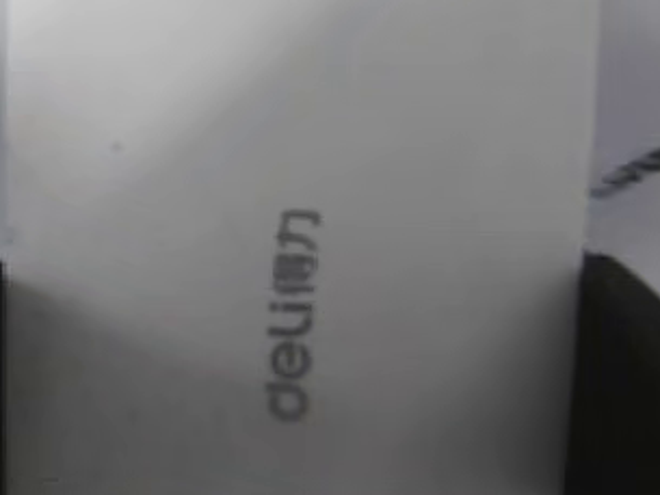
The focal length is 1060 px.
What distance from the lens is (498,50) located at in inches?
4.18

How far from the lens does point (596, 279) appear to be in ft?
0.373

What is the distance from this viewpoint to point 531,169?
0.109m

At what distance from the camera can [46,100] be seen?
0.345 feet

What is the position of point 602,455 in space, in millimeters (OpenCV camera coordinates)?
(26, 20, 108)

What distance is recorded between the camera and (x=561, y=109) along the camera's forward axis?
108 mm

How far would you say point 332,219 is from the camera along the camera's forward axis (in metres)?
0.109

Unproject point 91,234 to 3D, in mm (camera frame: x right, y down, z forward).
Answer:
(-24, -1, 108)

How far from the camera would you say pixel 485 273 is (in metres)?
0.111

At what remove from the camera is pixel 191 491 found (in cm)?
11.5

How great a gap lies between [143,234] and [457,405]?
3.7cm

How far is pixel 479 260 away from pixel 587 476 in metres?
0.024

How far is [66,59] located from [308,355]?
0.039 meters

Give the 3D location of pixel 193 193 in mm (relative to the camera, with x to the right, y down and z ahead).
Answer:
(-14, -5, 108)

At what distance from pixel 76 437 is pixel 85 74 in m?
0.038

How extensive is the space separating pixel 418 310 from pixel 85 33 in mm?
44

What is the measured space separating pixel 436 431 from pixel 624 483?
20 mm

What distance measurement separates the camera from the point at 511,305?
0.113m
